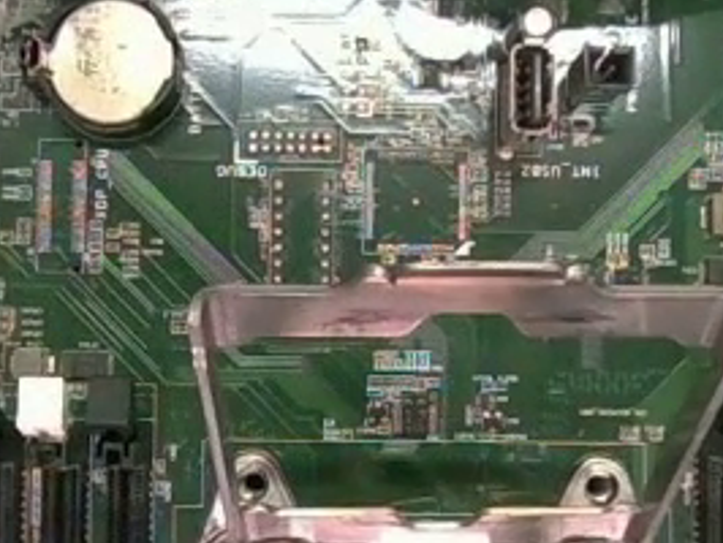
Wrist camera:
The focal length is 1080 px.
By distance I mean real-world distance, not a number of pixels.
straight-line distance the spot at pixel <365, 321> to the spot at pixel <596, 77>: 5.3 cm.
straight-line distance the spot at pixel <169, 20> to the spot at pixel <156, 362>: 5.6 cm.
straight-line distance the spot at pixel <82, 300> to the spot at pixel <626, 145>: 9.2 cm.
camera range to the spot at pixel <169, 20>: 18.0 cm.
sensor-to-spot at pixel <596, 77> distance: 17.4 cm.
the spot at pixel <194, 194> depth (from camera): 17.7 cm.
the spot at pixel <82, 300> camera range: 17.4 cm.
